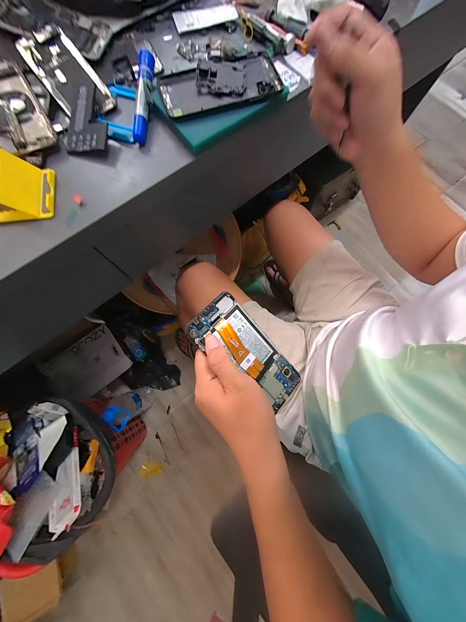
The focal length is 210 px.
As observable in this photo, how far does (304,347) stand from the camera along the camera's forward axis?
44.0 cm

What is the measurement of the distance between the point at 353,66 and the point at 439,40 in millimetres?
557

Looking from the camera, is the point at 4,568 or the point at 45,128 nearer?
the point at 45,128

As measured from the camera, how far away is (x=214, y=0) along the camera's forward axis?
36.1 centimetres

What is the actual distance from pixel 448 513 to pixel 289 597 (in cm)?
16.4

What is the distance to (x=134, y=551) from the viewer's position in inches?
29.60

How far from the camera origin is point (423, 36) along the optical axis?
40.9cm

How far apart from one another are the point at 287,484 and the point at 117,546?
0.989 m

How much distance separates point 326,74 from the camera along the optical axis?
0.213 meters

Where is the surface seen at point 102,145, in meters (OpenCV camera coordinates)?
(-0.169, -0.215, 0.272)

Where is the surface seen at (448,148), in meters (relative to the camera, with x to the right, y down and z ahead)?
(1.228, -0.927, 1.197)

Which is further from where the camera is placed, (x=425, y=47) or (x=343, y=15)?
(x=425, y=47)

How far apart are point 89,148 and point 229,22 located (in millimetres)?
320

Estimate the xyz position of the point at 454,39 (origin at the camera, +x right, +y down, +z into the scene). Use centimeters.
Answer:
(52.6, -64.5, 49.9)

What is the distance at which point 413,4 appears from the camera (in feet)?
1.147

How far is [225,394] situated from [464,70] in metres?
2.561

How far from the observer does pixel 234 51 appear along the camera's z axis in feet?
1.016

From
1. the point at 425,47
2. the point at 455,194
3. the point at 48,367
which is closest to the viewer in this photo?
the point at 425,47

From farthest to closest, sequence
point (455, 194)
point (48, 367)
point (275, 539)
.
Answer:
1. point (455, 194)
2. point (48, 367)
3. point (275, 539)

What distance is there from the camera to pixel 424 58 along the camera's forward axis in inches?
19.27

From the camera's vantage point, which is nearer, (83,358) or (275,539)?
(275,539)

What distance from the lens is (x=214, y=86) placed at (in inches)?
11.29

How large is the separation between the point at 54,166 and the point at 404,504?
0.498m
